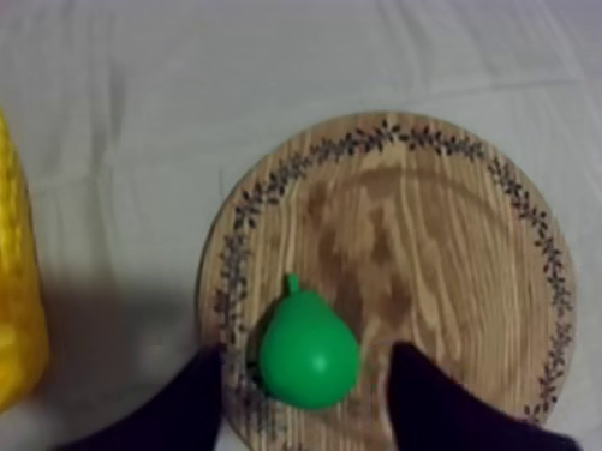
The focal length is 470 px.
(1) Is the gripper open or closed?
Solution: Open
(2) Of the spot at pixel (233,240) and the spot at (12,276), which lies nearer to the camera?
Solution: the spot at (12,276)
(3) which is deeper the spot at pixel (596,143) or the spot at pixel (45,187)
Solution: the spot at pixel (596,143)
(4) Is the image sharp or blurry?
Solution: Somewhat blurry
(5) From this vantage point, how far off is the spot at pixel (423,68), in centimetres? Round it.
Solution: roughly 47 centimeters
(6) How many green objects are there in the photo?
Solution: One
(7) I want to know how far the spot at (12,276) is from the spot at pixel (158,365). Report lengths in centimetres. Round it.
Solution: roughly 15 centimeters
